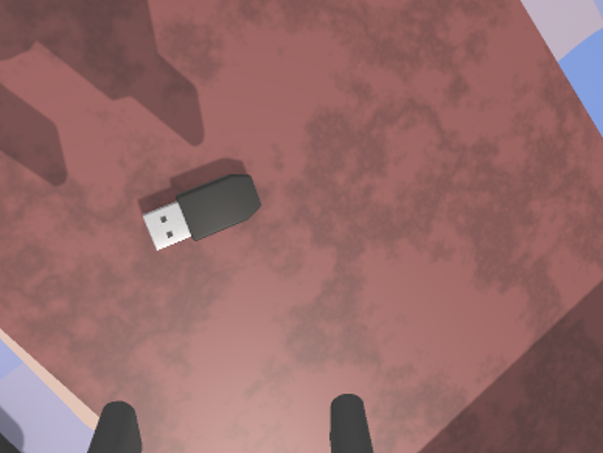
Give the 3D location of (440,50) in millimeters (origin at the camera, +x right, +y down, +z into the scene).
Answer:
(52, -66, 195)

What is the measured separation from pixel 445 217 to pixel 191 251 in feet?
0.325

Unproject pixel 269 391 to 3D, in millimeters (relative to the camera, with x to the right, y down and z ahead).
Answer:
(-12, 60, 192)

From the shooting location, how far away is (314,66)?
0.180 metres

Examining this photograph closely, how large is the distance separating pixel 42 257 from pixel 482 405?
18.1cm

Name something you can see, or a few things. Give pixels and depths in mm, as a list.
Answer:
- plug (204, 210): 167 mm

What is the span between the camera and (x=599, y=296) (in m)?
0.237

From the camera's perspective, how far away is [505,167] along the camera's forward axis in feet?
0.694

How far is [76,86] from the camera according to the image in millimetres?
156

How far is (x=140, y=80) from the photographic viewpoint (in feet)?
0.531

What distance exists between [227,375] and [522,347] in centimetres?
12.7

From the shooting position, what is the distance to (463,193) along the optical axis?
207mm

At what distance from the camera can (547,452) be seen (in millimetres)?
239

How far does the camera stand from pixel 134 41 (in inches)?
6.28

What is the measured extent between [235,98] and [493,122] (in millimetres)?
104
